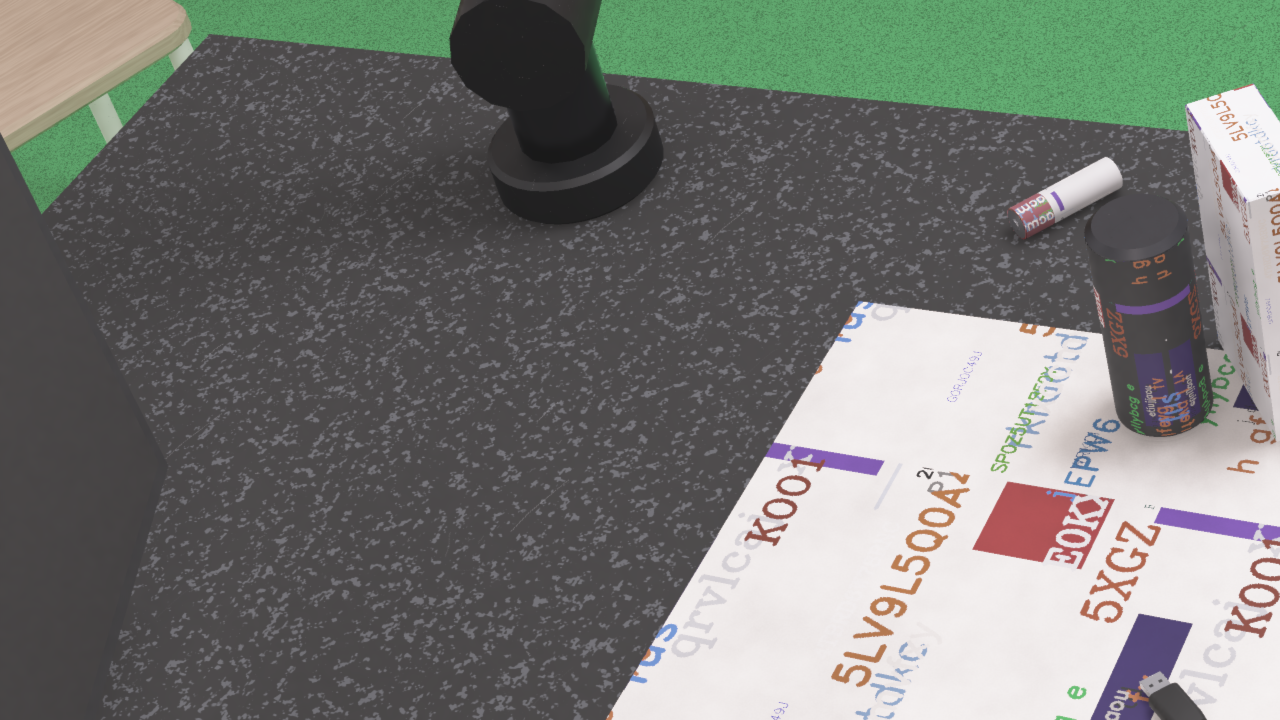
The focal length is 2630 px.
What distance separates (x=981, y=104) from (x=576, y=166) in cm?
159.6

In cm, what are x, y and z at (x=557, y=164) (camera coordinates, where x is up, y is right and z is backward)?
(12.7, -5.3, -170.1)

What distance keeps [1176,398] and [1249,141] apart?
15.2cm

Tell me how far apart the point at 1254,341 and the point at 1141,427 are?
0.268 ft

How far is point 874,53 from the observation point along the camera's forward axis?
3348mm

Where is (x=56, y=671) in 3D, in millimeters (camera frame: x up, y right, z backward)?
(-153, -286, -1287)

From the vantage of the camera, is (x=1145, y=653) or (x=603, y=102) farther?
(x=603, y=102)

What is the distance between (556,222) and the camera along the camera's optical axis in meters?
1.705

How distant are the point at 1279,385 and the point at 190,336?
2.354ft

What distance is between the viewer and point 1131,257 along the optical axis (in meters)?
1.343

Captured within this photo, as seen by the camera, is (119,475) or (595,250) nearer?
(119,475)

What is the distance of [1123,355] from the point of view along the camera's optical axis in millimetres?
1393

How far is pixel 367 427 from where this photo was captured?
1.605 meters

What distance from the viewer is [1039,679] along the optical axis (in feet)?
4.336

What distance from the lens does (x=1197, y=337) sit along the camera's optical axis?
139.1 centimetres

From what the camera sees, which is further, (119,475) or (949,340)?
(949,340)

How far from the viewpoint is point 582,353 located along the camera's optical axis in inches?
63.24

